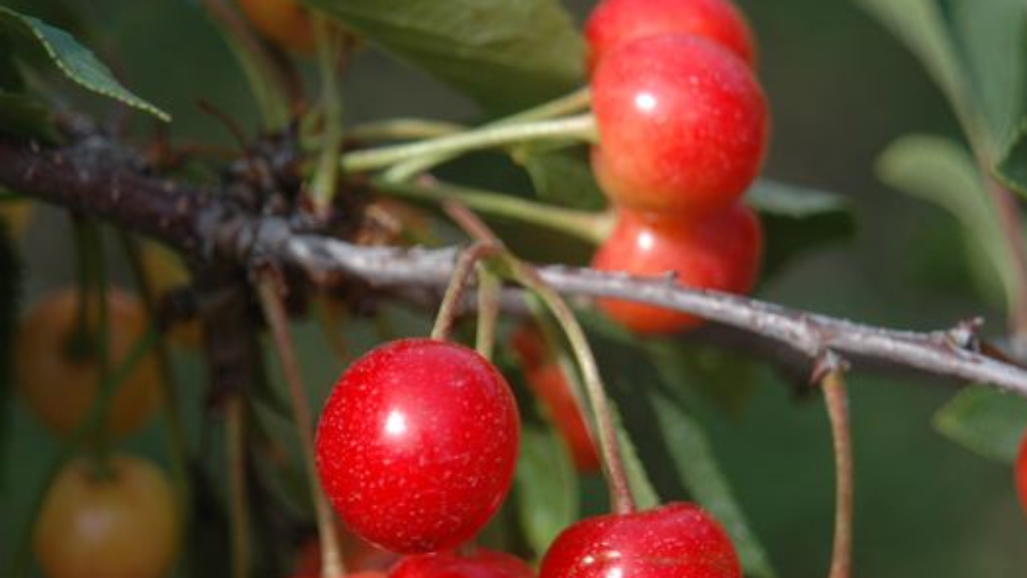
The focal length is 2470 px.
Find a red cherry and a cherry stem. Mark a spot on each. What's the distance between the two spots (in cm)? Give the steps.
Red cherry: pixel (418, 445), depth ≈ 22.3 cm
Cherry stem: pixel (577, 345), depth ≈ 24.1 cm
Difference across the image ≈ 1.7 cm
Depth difference = 24.1 - 22.3 = 1.8 cm
Total distance = √(difference across the image² + depth difference²) = √(1.7² + 1.8²) = 2.5 cm
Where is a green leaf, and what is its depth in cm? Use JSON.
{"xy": [710, 486], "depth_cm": 26.8}
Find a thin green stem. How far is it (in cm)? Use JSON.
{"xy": [300, 420], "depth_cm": 26.8}
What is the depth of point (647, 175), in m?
0.264
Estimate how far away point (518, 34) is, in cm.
27.3
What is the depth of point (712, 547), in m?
0.233
